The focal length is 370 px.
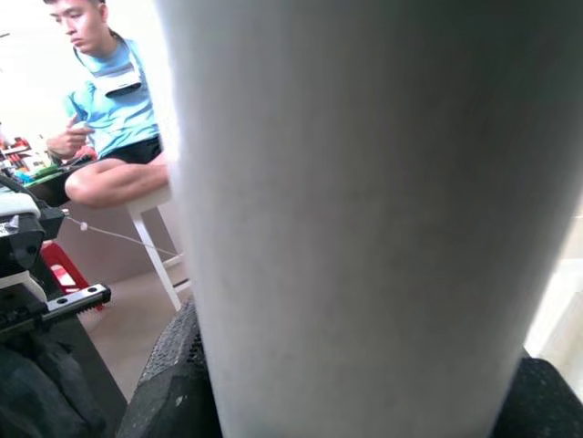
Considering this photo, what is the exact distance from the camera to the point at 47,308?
249mm

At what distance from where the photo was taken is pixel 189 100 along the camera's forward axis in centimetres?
4.8

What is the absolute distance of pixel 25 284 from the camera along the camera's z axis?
243 mm

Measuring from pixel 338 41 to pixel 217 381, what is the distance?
0.055m

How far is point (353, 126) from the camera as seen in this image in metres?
0.043

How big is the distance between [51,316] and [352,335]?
26.7 centimetres

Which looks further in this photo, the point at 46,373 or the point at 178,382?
the point at 46,373

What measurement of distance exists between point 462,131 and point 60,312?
288mm

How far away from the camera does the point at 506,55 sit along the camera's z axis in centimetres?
4.0

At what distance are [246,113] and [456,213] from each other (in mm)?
29

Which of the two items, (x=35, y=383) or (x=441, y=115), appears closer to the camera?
(x=441, y=115)

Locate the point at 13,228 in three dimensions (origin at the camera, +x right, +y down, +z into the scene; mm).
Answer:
(-157, 7, 206)

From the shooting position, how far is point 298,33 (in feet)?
0.133

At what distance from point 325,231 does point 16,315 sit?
27.0 centimetres

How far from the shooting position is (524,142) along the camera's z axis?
44mm

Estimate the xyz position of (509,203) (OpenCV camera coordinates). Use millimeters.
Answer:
(27, -1, 46)

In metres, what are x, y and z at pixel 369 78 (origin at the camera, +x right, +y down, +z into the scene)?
(0.009, -0.015, 0.041)

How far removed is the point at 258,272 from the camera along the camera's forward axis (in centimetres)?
5.3

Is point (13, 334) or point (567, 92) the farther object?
point (13, 334)

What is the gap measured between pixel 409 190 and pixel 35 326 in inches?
11.10

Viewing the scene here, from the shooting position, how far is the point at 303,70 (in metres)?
0.042
